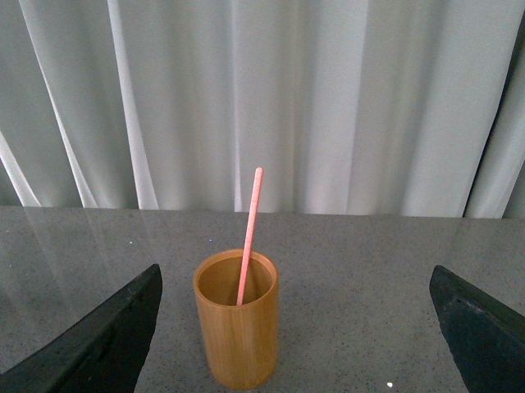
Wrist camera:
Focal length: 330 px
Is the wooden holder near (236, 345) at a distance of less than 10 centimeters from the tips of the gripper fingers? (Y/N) N
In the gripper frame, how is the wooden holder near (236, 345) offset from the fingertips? 3.3 centimeters to the left, 20.1 centimeters down and 12.1 centimeters forward
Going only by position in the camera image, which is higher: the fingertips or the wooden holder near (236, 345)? the fingertips
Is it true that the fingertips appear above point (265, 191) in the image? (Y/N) N
